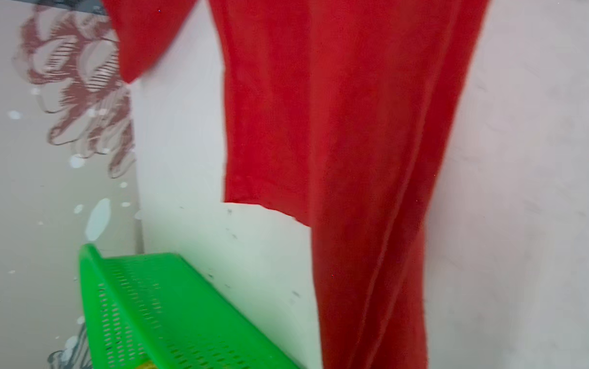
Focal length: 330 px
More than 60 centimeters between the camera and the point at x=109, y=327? no
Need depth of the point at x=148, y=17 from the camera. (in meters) 0.365 meters
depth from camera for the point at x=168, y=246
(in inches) 19.2 inches
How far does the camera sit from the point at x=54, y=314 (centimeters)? 55.1 centimeters
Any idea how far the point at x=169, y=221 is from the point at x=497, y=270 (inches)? 16.3 inches
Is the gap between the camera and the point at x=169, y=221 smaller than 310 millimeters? no
